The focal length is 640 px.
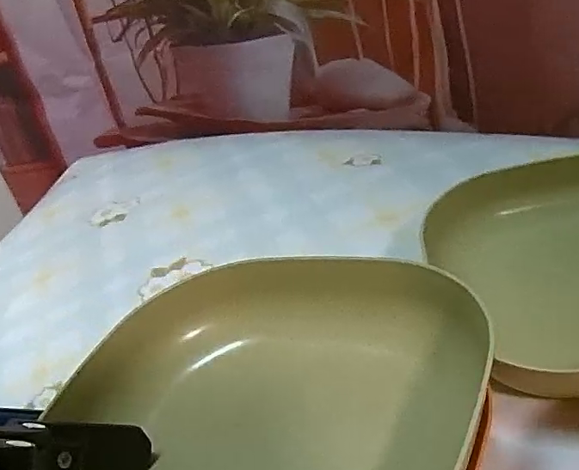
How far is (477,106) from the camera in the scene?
51.5 cm

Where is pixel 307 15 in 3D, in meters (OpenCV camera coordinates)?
(0.010, -0.190, 0.532)

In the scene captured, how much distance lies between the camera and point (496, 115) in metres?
0.51

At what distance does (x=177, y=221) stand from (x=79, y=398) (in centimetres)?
25.3

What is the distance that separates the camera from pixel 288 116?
0.60 metres

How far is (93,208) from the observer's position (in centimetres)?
50.9

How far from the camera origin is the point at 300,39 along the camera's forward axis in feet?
1.80

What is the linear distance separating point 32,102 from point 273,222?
0.54 m

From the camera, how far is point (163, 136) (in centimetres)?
71.3

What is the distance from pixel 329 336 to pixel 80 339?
0.21 m

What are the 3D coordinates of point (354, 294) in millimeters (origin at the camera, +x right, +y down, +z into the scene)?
(21, 19, 206)

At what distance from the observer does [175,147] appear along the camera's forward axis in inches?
22.35

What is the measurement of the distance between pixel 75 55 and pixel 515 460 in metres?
0.67

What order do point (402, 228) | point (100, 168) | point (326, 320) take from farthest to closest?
point (100, 168) > point (402, 228) > point (326, 320)

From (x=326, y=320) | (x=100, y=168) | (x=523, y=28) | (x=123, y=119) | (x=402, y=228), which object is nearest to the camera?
(x=326, y=320)

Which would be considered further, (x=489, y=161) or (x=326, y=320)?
(x=489, y=161)

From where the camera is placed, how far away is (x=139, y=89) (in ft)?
2.26

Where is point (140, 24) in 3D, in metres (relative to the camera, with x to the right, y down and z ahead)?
(-0.157, -0.221, 0.631)

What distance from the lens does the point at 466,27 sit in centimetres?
47.5

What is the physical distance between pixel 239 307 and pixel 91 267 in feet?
0.78

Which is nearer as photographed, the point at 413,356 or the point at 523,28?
the point at 413,356

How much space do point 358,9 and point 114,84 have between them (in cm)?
31.8
